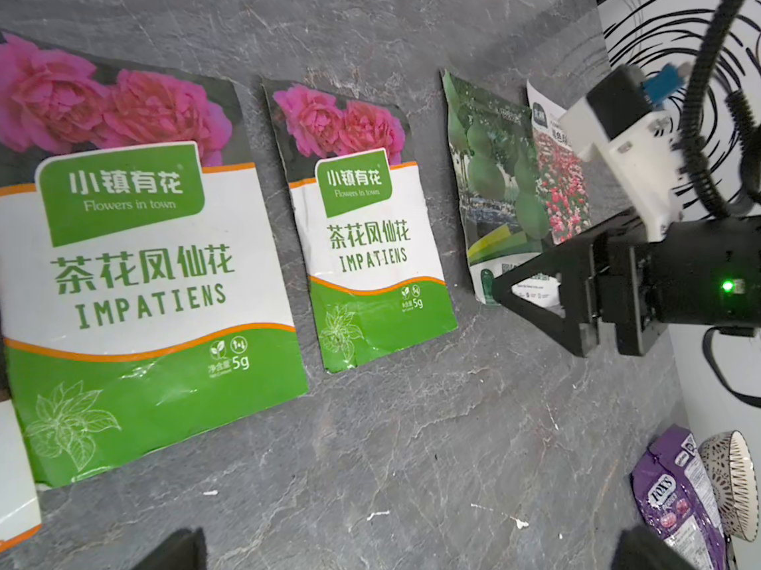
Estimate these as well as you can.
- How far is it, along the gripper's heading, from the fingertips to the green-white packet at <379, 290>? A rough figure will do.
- Depth-wise, along the approach, the green-white packet at <379, 290> lies in front of the fingers by 17 centimetres.
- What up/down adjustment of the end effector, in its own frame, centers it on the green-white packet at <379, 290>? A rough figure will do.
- In the end effector's frame, the vertical correction needed to align with the green-white packet at <379, 290> is 3 centimetres down.
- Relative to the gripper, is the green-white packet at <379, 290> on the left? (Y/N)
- Y.
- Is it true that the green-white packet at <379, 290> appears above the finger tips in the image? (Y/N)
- Y.
